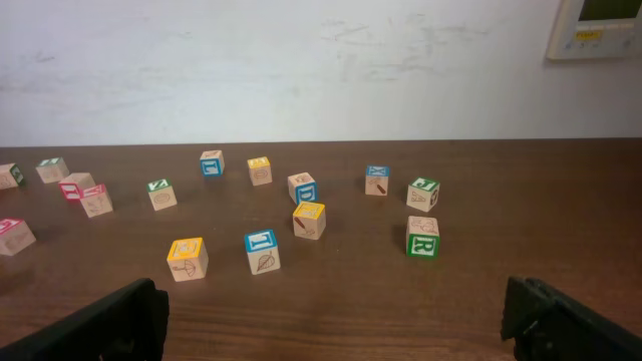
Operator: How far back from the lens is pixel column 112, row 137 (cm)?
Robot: 66.2 centimetres.
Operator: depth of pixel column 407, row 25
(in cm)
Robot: 52.5 centimetres.
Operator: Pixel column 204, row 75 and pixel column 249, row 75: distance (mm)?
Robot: 83 millimetres.
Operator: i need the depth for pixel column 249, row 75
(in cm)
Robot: 58.1 centimetres.
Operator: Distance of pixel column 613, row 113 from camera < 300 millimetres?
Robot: No.
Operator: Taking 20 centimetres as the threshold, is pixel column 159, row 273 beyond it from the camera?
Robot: Yes.
